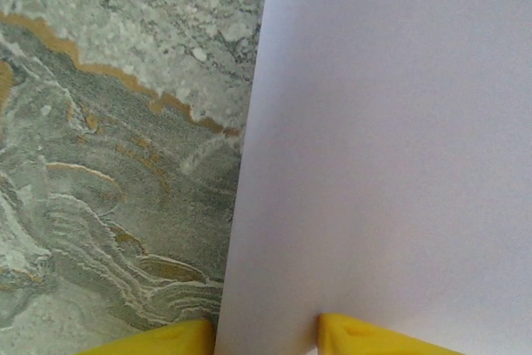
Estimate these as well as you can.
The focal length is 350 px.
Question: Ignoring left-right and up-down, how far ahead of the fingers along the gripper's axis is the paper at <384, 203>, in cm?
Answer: 0.8

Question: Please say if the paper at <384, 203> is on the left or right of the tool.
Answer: right

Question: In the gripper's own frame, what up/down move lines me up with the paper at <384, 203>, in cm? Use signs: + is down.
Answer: -3.5

